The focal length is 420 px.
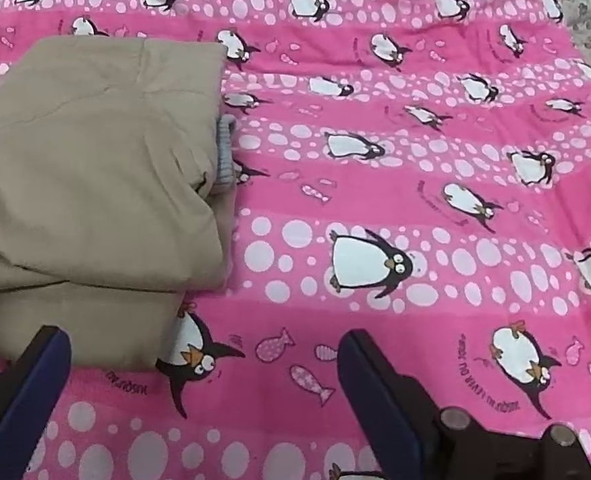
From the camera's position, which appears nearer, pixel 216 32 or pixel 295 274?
pixel 295 274

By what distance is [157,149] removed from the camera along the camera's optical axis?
188 millimetres

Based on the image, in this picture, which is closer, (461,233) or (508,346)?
(508,346)

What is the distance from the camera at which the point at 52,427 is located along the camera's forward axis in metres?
0.152

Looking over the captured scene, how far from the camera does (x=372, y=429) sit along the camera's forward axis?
0.088 meters

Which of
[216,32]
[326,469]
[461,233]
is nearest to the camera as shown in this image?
[326,469]

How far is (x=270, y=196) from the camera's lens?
10.79 inches

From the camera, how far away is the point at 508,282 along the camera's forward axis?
237 millimetres

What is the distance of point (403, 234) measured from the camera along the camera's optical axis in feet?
0.863

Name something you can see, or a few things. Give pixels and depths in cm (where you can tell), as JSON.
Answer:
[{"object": "pink penguin blanket", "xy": [454, 166], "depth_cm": 33.6}, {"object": "ribbed grey cuff", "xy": [225, 153]}]

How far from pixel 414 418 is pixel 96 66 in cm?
30.6

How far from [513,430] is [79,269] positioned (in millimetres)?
223

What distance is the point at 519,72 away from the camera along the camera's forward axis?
0.434m

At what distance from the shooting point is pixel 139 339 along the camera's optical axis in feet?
0.546

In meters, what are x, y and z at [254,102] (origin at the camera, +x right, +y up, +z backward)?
(-0.037, 0.134, -0.389)

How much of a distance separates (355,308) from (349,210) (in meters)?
0.079

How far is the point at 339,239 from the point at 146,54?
0.202 meters

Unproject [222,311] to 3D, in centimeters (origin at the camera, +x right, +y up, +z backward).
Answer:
(-3.7, -3.7, -20.8)
